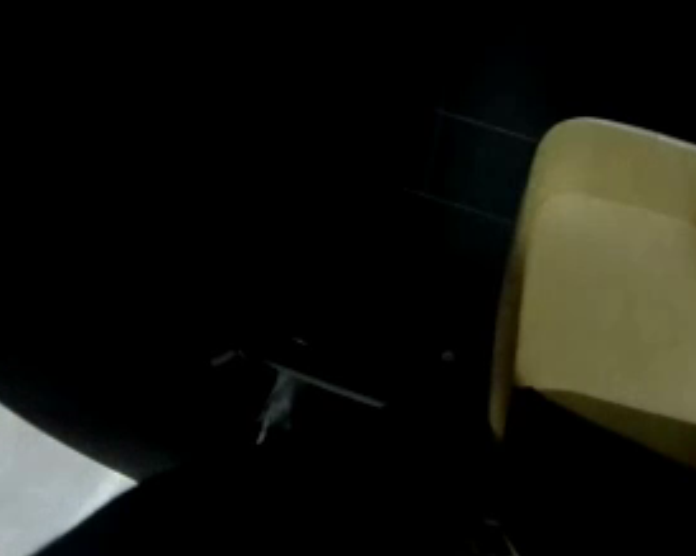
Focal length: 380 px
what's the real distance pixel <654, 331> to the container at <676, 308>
Straight line: 1.6 cm.

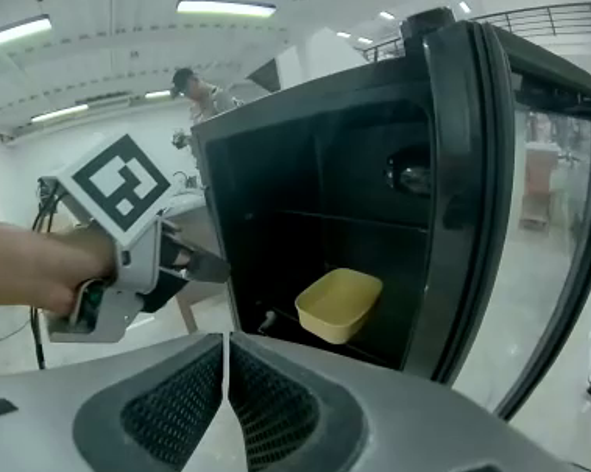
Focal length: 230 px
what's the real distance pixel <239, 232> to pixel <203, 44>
Straight line: 417.0 cm.

